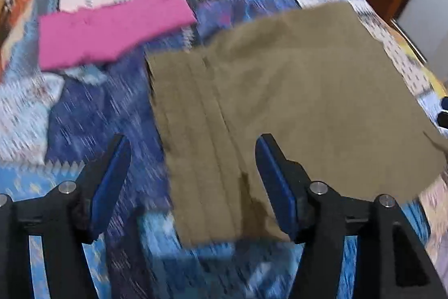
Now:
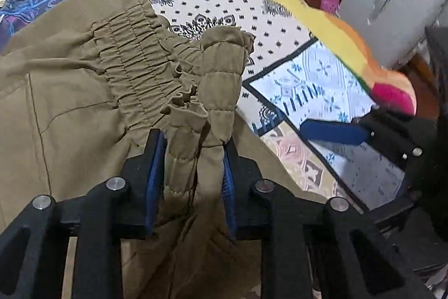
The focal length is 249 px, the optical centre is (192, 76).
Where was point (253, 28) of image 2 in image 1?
[403, 71]
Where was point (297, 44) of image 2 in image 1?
[423, 88]
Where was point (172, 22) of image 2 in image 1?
hidden
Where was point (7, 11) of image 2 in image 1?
out of view
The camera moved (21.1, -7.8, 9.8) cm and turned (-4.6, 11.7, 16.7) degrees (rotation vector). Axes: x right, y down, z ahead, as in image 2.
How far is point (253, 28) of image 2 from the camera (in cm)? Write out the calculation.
Match in image 1: (403, 71)
Lens distortion: too large to triangulate
Depth by eye ≈ 29.4 cm
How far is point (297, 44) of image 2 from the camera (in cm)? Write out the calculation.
Match in image 1: (423, 88)
Lens distortion: too large to triangulate
Depth by eye ≈ 27.8 cm
